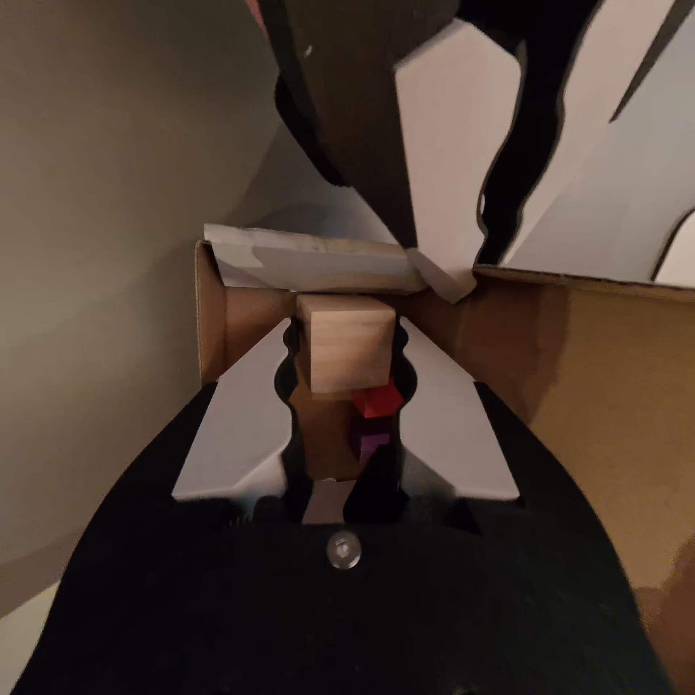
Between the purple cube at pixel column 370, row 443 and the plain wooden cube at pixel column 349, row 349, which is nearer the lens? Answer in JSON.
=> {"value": "plain wooden cube"}
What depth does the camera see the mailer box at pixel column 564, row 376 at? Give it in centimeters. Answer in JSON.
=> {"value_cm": 10.8}
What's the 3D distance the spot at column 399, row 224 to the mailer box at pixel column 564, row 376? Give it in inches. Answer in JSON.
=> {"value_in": 3.4}
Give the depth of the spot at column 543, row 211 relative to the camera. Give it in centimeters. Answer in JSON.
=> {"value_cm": 9.6}
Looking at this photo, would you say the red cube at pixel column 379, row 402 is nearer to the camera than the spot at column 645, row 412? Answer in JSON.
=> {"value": false}
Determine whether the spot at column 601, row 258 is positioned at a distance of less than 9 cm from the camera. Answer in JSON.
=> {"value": false}
